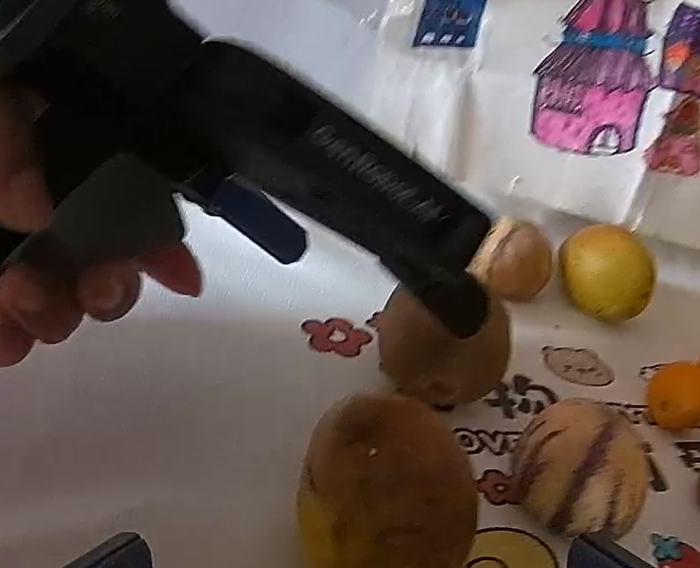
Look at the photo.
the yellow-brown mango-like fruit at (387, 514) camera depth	15.6 cm
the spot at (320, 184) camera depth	15.0 cm
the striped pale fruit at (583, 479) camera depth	19.6 cm
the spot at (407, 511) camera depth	15.7 cm
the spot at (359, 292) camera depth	33.7 cm
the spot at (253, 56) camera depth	14.5 cm
